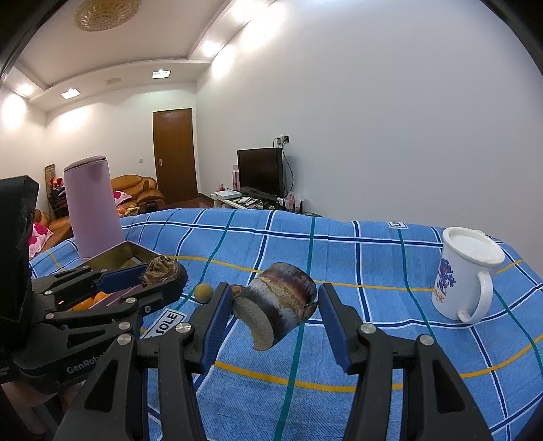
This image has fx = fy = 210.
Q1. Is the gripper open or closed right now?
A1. Partly open, around a brown object.

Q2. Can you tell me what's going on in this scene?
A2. A black gripper is holding a shiny brown object above a surface covered with a blue plaid cloth. A white mug stands on the right, and a mauve cylinder and a container with orange things in it are on the left. Behind them is a room with pale walls, a dark screen, a brown door and brown seating.

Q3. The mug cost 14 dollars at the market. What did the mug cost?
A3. The mug cost 14 dollars.

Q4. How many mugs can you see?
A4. There is one mug.

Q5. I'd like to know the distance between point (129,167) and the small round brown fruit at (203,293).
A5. 432.8 centimeters

